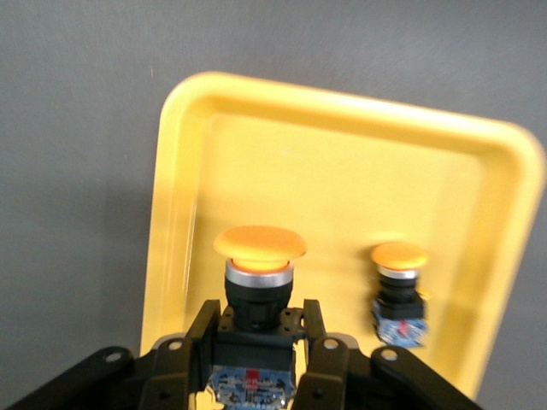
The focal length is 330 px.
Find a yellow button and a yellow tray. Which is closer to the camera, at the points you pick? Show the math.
Yellow button: at (259, 249), depth ≈ 13.1 cm
Yellow tray: at (354, 172), depth ≈ 25.8 cm
Comparison: 13.1 < 25.8
Closer: yellow button
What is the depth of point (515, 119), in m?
0.25
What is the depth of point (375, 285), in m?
0.28
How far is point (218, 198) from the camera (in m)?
0.27
